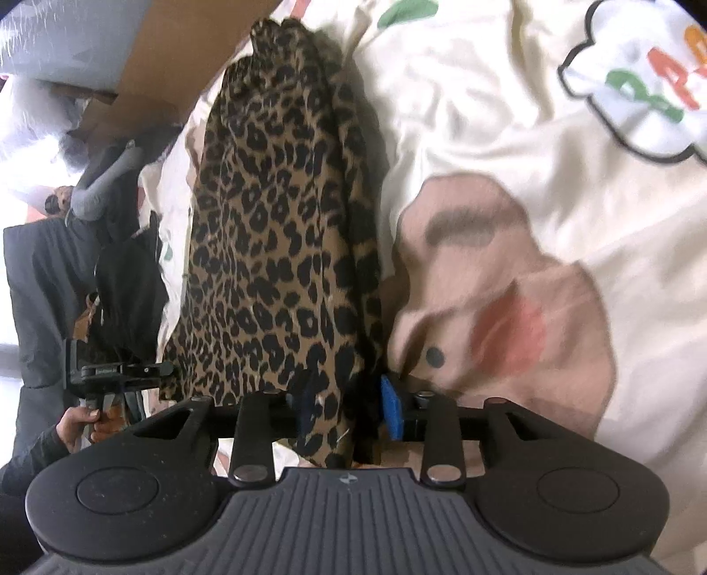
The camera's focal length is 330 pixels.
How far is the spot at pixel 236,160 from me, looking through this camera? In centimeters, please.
28.4 centimeters

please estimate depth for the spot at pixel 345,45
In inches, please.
8.9 inches

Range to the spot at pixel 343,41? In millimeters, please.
229 millimeters

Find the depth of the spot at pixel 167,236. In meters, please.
0.544 meters

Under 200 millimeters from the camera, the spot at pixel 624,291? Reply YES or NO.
YES

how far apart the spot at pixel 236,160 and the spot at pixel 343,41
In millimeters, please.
154 millimeters

